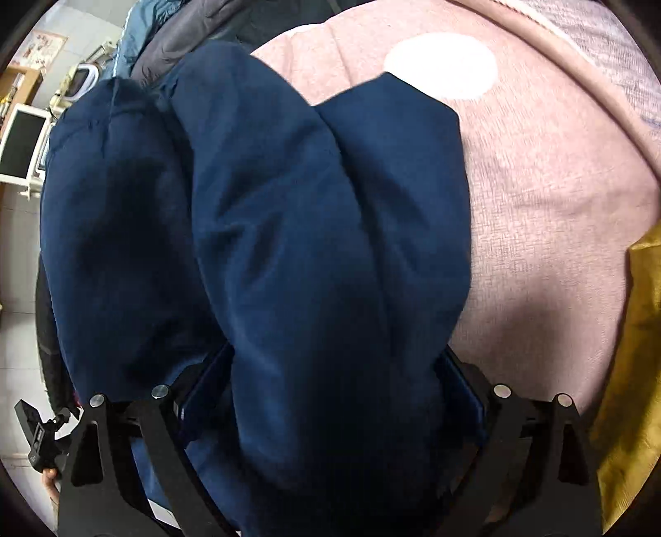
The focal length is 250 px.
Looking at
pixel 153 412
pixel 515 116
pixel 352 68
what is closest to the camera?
pixel 153 412

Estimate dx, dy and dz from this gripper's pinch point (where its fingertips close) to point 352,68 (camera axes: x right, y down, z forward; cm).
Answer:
(1.5, -17.3, 0.4)

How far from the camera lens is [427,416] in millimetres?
83

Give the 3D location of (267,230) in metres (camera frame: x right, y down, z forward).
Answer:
(-0.024, -0.015, 0.098)

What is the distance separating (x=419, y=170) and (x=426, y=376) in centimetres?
8.3

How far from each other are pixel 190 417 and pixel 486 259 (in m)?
0.133

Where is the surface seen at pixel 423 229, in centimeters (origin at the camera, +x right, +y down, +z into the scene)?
(3.7, -1.6, 9.4)

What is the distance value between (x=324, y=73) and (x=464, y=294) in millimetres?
168

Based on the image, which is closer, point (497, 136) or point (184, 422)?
point (184, 422)

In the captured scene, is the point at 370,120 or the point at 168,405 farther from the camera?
the point at 370,120

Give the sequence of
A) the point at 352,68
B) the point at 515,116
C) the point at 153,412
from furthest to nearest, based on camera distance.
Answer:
the point at 352,68
the point at 515,116
the point at 153,412

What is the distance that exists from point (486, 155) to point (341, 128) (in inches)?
2.81

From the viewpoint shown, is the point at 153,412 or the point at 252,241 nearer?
the point at 153,412

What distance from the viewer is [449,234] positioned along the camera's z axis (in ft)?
0.304

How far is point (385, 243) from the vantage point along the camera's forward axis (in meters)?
0.097

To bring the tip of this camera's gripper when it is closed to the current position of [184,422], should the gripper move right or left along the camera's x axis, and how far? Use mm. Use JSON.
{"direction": "left", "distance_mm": 48}

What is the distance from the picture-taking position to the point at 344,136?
106mm

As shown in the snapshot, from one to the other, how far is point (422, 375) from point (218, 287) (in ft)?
0.299

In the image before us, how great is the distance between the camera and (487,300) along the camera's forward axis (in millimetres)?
96

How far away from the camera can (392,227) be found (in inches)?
3.83

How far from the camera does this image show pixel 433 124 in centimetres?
9.3

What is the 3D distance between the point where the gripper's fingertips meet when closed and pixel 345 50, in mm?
199

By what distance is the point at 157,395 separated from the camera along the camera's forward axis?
0.215 ft

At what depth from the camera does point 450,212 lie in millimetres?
93

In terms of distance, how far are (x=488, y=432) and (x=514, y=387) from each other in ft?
0.180

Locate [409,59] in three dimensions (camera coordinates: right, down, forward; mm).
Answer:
(52, -135, 116)
